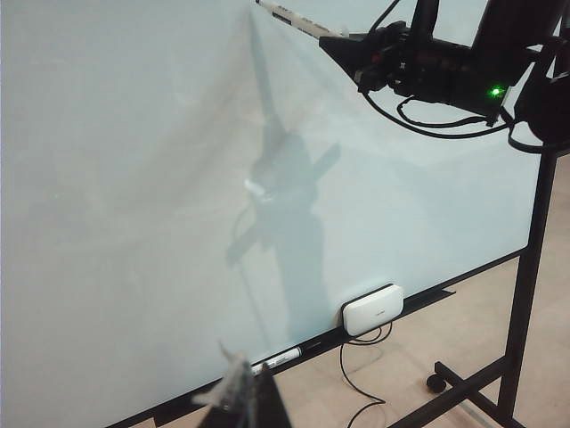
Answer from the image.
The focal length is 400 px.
Q1. Along the approach direction, how far is the whiteboard located at (117, 178) past the fingertips?
A1. 0.38 m

Q2. How much do the fingers need to go left or right to get in line with the whiteboard located at (117, 178)?
A2. 0.20 m to the left

